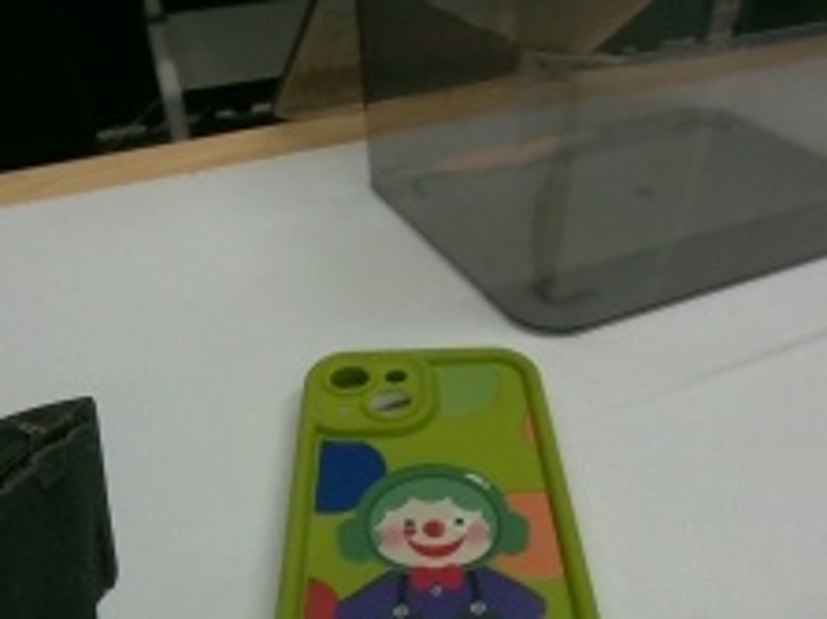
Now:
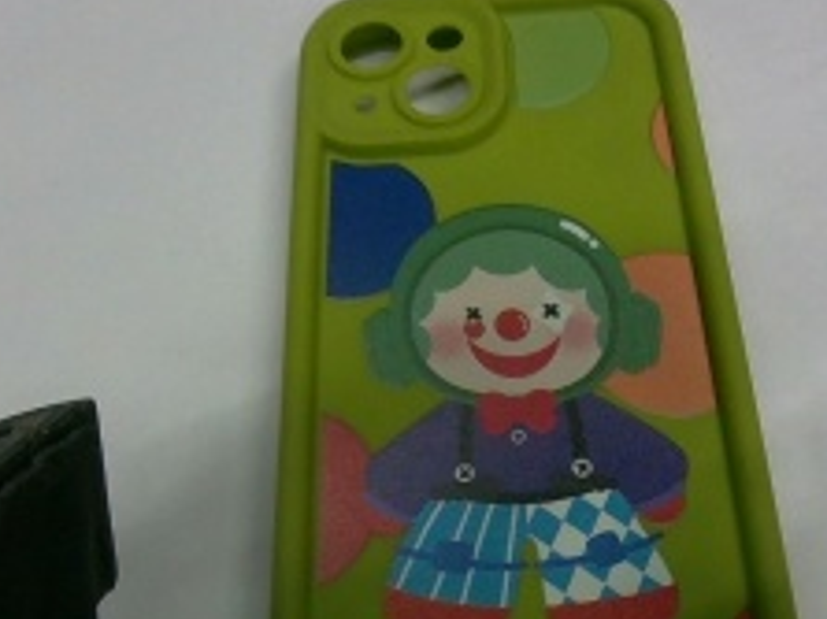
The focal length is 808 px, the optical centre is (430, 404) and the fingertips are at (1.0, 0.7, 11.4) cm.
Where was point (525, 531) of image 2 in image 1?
out of view
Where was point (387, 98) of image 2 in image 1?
[358, 406]
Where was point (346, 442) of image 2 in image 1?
[323, 594]
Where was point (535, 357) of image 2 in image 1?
[449, 546]
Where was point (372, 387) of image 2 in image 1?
[341, 562]
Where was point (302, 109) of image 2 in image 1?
[304, 411]
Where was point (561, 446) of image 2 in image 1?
[465, 596]
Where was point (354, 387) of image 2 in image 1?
[329, 562]
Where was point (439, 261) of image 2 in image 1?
[388, 494]
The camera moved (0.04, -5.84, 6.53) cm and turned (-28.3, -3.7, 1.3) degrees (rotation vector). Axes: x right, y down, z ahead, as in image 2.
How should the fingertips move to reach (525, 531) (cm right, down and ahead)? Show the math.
Same point in image 1: out of view, so can't triangulate
Estimated depth ≈ 12.3 cm
Right of the camera = (x - centre x) · depth / focal length = (525 - 430) · 12.3 / 808 = 1.4 cm
Down from the camera = (y - centre y) · depth / focal length = (531 - 404) · 12.3 / 808 = 1.9 cm
From the fingertips = (right, down, depth) - fingertips = (1.4, 1.9, 12.3) - (1.0, 0.7, 11.4) = (0.4, 1.2, 0.9) cm
Between the fingers? maybe
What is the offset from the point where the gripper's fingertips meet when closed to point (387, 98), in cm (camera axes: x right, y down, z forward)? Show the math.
Same point in image 1: (358, 406)
Lens distortion: small
Without the rotation = (358, 406) rotated by (28.3, 3.7, -1.3) degrees = (400, -26)
Disparity in y = -26 - 98 = -124 px
Pixels from centre = -26 - 404 = -430 px
Depth = (focal length · move down - pixels from centre · move ahead) / disparity = (808 · (-5.84) - (-430) · 6.53) / (-124) = (-4718.72 - (-2807.9)) / (-124) = -1910.82 / (-124) = 15.4 cm
Right of the camera = (x - centre x) · depth / focal length = (387 - 430) · 15.4 / 808 = -0.8 cm
Down from the camera = (y - centre y) · depth / focal length = (98 - 404) · 15.4 / 808 = -5.8 cm
From the fingertips = (right, down, depth) - fingertips = (-0.8, -5.8, 15.4) - (1.0, 0.7, 11.4) = (-1.8, -6.5, 4.0) cm
Between the fingers? no
